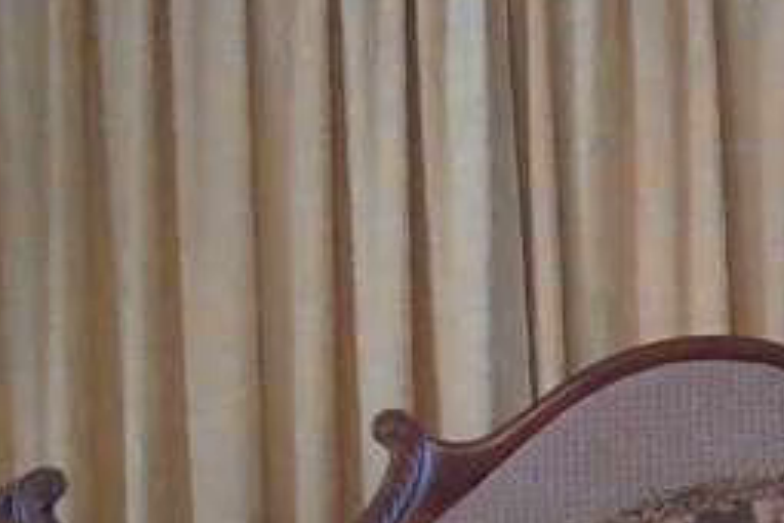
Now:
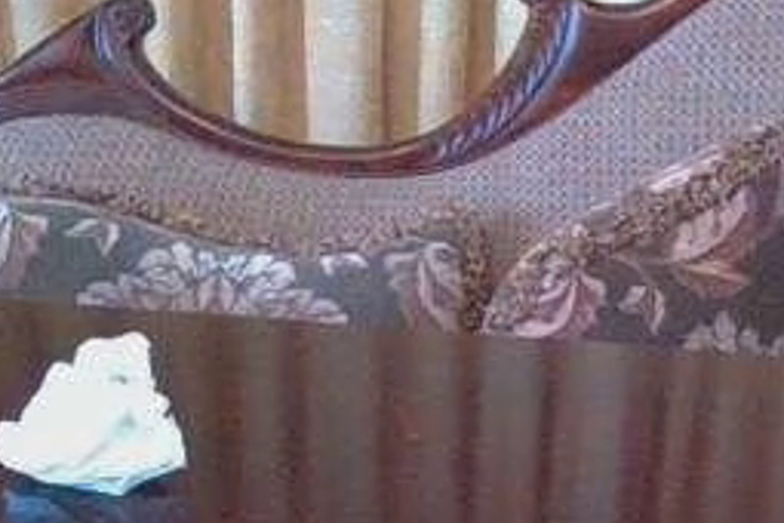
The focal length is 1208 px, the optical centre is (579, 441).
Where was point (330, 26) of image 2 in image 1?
[216, 483]
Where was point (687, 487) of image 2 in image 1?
out of view
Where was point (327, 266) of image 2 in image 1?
out of view
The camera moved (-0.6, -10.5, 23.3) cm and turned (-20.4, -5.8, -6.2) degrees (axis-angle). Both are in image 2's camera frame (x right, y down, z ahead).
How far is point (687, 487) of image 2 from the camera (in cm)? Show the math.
Same point in image 1: out of view, so can't triangulate
Estimated depth ≈ 37.8 cm
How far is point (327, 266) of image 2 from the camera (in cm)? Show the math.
Same point in image 1: out of view, so can't triangulate
Estimated depth ≈ 149.2 cm
